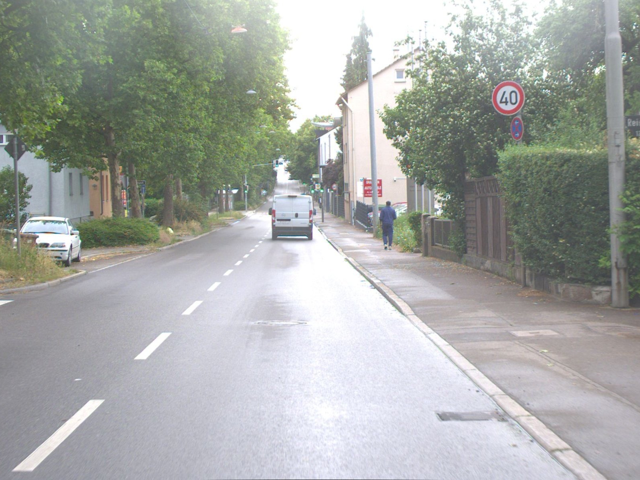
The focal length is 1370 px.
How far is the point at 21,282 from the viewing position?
26208 millimetres

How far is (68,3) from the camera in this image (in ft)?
93.5

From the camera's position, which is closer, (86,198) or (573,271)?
(573,271)

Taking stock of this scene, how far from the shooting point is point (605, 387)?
38.6 ft

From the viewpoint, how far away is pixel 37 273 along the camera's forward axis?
2784 cm

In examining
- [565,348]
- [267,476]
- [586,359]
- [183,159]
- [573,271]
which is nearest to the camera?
[267,476]

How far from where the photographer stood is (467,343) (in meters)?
15.9

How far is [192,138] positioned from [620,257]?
42571 mm

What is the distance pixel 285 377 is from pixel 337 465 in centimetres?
463

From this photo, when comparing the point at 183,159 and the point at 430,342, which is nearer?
the point at 430,342

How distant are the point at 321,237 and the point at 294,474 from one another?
59748mm

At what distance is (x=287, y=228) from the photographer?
66704 mm

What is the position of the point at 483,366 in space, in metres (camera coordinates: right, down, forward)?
(1.63, 1.25, 13.70)

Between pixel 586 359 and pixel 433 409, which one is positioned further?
pixel 586 359

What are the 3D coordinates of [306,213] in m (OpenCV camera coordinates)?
(-0.68, -1.29, 67.00)

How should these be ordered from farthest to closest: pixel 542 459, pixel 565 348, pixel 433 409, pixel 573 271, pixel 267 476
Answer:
1. pixel 573 271
2. pixel 565 348
3. pixel 433 409
4. pixel 542 459
5. pixel 267 476

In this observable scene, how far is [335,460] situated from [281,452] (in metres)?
0.46

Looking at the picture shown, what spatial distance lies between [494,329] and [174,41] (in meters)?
35.6

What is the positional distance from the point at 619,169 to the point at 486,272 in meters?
10.2

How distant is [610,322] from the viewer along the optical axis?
1774cm

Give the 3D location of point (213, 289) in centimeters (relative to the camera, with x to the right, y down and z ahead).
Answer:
(-202, 94, 2593)

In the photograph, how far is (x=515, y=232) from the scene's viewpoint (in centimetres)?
2753

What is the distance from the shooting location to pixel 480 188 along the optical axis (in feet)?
107
